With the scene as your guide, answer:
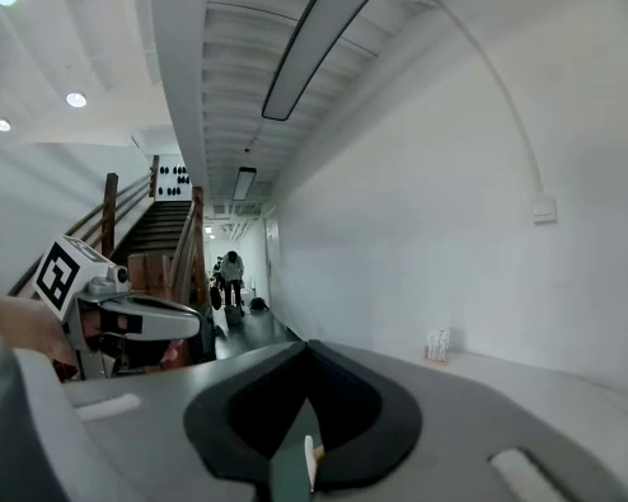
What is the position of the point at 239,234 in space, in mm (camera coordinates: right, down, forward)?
(-2042, -448, 5035)

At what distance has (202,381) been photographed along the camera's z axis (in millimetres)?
56

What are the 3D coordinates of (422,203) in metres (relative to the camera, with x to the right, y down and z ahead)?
(0.552, -0.234, 0.886)

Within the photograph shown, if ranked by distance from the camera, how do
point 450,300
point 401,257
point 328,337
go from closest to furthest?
point 450,300
point 401,257
point 328,337

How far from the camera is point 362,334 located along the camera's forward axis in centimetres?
137.5

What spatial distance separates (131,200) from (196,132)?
2751 mm

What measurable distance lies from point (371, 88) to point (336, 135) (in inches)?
19.65

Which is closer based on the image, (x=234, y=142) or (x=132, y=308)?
(x=132, y=308)

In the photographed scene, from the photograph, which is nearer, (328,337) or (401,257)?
(401,257)

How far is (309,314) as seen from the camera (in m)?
2.250

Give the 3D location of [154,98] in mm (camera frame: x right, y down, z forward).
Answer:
(-3276, -3136, 2545)

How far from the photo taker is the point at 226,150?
6.746 ft

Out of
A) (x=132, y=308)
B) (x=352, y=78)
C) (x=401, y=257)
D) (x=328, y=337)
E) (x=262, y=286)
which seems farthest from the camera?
(x=262, y=286)

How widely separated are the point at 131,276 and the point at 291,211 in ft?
6.848

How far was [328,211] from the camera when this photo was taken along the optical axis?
5.584 ft

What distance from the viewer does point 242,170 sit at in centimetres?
202.5

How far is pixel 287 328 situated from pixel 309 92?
3.225 metres

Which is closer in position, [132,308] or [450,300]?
[132,308]

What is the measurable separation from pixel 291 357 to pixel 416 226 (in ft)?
3.361

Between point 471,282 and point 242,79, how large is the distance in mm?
1909

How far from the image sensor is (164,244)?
2.672 m

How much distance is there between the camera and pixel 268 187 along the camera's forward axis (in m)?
3.429

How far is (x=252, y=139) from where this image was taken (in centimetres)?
190.0
